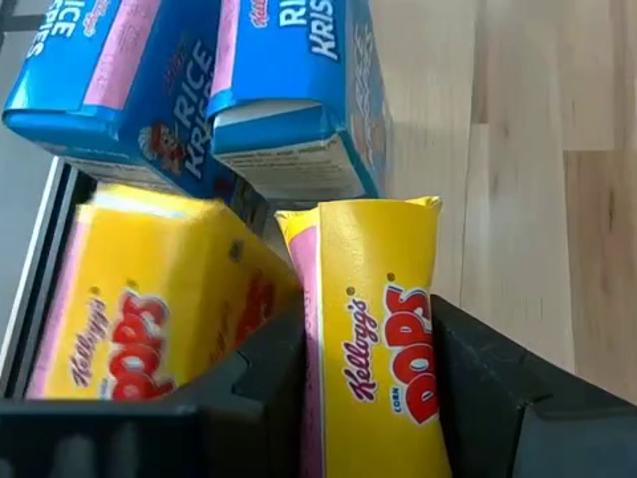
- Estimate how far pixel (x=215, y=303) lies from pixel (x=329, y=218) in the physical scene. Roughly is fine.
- Roughly 3 centimetres.
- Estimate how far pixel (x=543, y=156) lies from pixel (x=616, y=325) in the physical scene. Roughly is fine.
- Roughly 11 centimetres.
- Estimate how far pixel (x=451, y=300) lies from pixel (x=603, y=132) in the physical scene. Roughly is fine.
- Roughly 15 centimetres.
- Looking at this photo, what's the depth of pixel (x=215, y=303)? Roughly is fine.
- Roughly 10 centimetres.
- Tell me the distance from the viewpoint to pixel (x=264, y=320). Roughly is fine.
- Roughly 12 centimetres.
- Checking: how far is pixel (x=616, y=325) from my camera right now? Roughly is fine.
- Roughly 23 centimetres.
